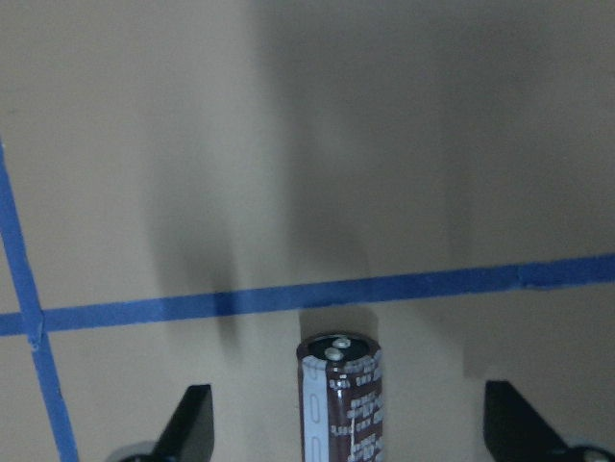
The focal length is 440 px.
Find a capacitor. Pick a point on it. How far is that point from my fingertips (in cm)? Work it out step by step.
Where the fingertips would meet: at (344, 392), depth ≈ 16.0 cm
Capacitor: at (340, 370), depth ≈ 14.5 cm
Forward = object depth - fingertip depth = 14.5 - 16.0 = -1.5 cm
Right of the fingertips ≈ -0.2 cm
Down from the fingertips ≈ -1.3 cm
Total distance = √(forward² + right² + down²) = √((-1.5)² + (-0.2)² + (-1.3)²) = 2.0 cm
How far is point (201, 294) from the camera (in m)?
0.18
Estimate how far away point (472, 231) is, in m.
0.16
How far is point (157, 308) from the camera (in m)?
0.18
